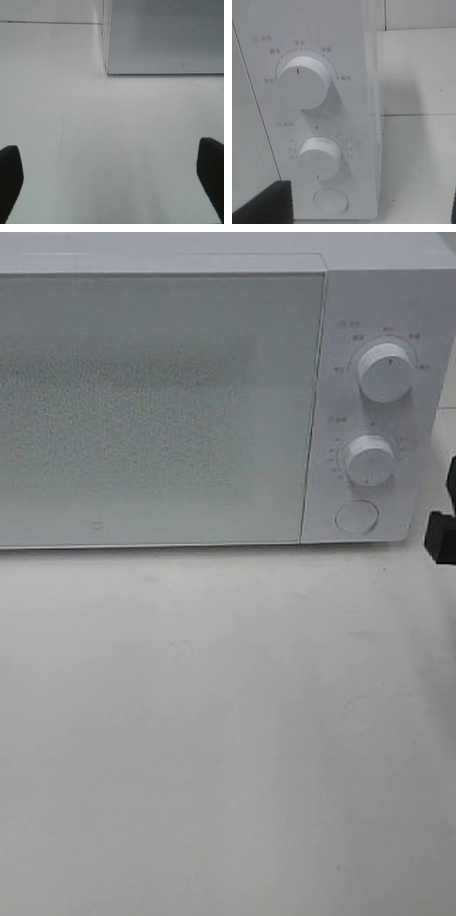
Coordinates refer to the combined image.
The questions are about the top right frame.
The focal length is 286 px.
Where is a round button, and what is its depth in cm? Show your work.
Position in the image: (330, 200)
Edge pixels: (313, 201), (347, 201)
Size in pixels = 347 - 313 = 34 px
Actual size ≈ 3.6 cm
Distance from the camera = focal length × actual size / size in pixels = 286 × 3.6 / 34 = 30.3 cm
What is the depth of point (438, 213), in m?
0.341
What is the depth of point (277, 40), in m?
0.212
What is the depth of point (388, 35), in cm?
101.4
